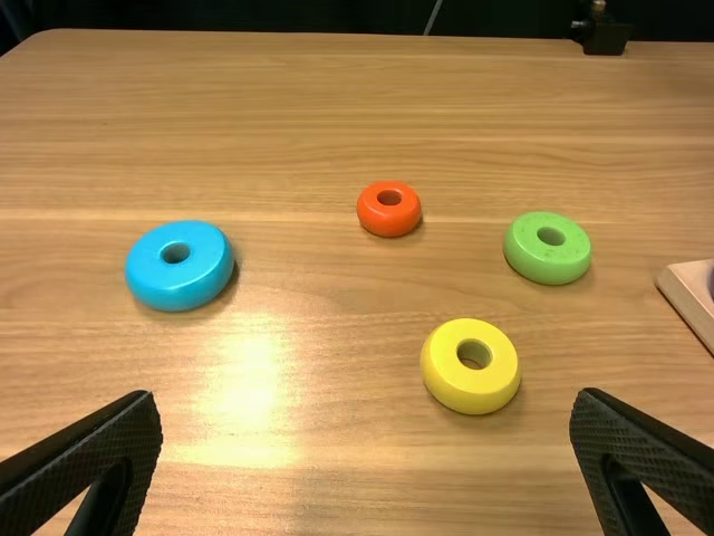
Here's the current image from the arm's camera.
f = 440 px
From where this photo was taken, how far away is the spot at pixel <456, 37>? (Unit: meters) 0.54 meters
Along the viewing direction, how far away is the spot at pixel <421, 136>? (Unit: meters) 0.38 meters
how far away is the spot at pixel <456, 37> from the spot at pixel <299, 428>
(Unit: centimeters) 52 centimeters
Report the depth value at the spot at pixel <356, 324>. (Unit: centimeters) 25 centimeters
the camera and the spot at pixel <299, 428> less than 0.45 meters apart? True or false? true
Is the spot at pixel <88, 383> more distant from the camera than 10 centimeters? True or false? true
